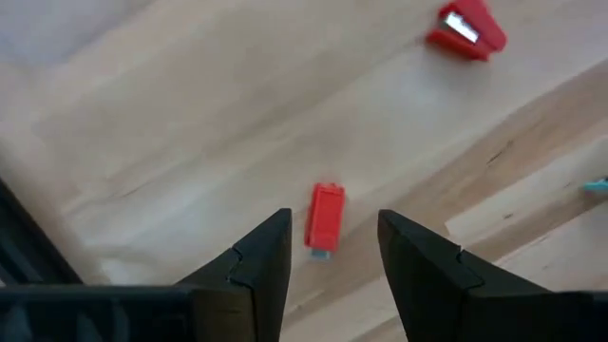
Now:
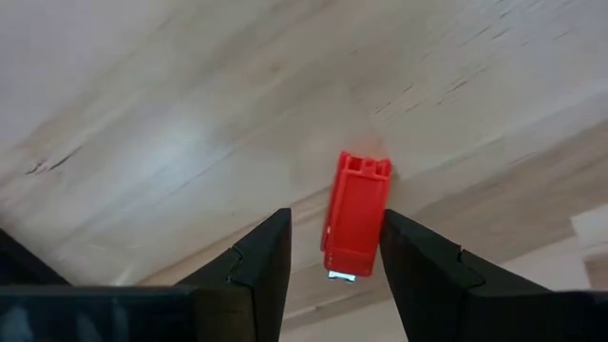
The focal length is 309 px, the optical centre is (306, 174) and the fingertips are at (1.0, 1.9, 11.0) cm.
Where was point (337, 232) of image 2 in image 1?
[318, 225]
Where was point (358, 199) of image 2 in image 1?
[328, 205]
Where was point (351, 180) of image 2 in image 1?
[322, 195]
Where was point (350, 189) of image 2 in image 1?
[322, 200]
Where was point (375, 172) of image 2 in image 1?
[338, 190]
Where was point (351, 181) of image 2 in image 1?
[322, 195]
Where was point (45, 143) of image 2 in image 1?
[124, 180]
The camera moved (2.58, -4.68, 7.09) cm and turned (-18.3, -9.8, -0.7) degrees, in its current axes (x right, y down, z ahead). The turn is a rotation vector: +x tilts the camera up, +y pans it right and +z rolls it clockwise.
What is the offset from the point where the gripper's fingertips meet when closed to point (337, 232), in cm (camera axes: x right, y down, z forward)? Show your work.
Match in image 1: (318, 225)
Lens distortion: small
Without the rotation = (318, 225) rotated by (18.3, 9.8, 0.7) degrees = (372, 126)
Shift in y = 126 - 232 = -106 px
Pixels from centre = 126 - 174 = -48 px
Depth = (focal length · move down - pixels from centre · move ahead) / shift = (309 · (-4.68) - (-48) · 7.09) / (-106) = (-1446.12 - (-340.32)) / (-106) = -1105.8 / (-106) = 10.4 cm
Right of the camera = (x - centre x) · depth / focal length = (337 - 306) · 10.4 / 309 = 1.0 cm
Down from the camera = (y - centre y) · depth / focal length = (232 - 174) · 10.4 / 309 = 2.0 cm
From the fingertips = (right, down, depth) - fingertips = (1.0, 2.0, 10.4) - (1.0, 1.9, 11.0) = (0.0, 0.1, -0.6) cm
If I closed now, would that point be between the fingertips? yes
